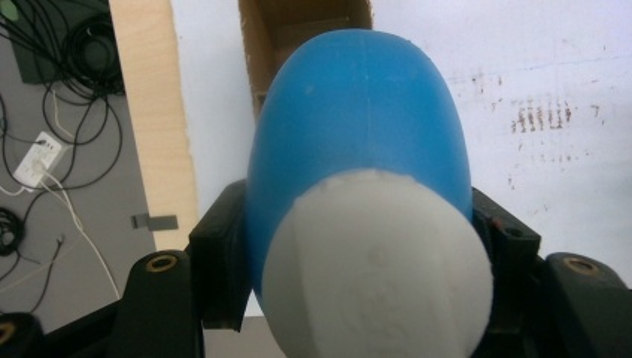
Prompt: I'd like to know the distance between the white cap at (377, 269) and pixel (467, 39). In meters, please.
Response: roughly 0.427 m

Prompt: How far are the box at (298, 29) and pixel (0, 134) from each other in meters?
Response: roughly 1.297 m

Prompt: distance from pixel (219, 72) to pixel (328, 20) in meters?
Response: roughly 0.155 m

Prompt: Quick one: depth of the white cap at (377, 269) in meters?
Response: roughly 0.053 m

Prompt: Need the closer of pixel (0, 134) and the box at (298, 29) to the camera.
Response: the box at (298, 29)

